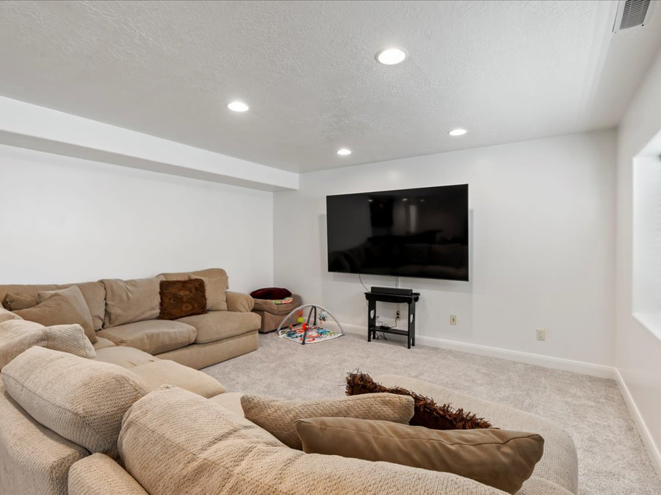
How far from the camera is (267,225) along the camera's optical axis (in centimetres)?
574

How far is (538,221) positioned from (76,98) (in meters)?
4.31

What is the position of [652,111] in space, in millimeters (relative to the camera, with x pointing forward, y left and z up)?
(2053, -1966, 828)

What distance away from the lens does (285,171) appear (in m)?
5.22

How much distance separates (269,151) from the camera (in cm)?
413

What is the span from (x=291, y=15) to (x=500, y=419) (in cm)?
210

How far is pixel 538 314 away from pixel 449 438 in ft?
11.3

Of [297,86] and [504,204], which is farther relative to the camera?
[504,204]

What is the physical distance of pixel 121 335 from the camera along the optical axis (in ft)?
9.92

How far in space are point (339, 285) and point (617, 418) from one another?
132 inches

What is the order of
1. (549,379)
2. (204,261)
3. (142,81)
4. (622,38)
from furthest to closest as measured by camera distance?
(204,261) > (549,379) > (142,81) > (622,38)

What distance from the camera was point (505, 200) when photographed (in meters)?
3.77

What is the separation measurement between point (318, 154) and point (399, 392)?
3554 mm

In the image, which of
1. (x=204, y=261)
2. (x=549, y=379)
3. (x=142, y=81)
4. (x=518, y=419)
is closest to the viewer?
(x=518, y=419)

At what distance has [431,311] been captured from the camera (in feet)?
14.1

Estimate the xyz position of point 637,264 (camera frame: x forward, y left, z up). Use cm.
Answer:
(252, -230, -12)

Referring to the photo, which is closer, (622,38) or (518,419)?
(518,419)

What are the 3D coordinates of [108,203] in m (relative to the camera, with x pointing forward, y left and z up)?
(3.82, 2.43, 0.49)

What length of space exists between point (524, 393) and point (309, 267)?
10.9ft

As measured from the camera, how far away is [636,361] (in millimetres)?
2438

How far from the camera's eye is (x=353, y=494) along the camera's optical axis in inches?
20.5

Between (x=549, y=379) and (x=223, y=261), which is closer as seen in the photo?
(x=549, y=379)

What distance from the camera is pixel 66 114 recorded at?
9.74 feet
